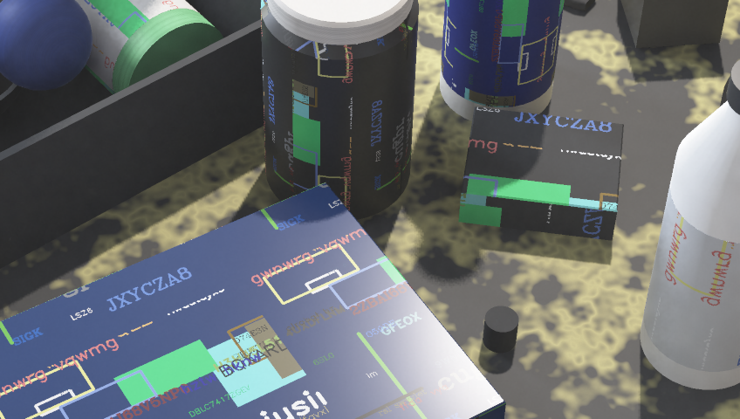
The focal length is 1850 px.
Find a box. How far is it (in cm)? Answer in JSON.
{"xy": [542, 174], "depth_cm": 99.8}
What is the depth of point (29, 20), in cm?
98.1
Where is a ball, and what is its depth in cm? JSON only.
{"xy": [43, 42], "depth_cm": 98.1}
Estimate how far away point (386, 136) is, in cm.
96.1
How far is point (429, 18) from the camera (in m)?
1.119
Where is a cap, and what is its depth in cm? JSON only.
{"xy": [500, 329], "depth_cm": 93.3}
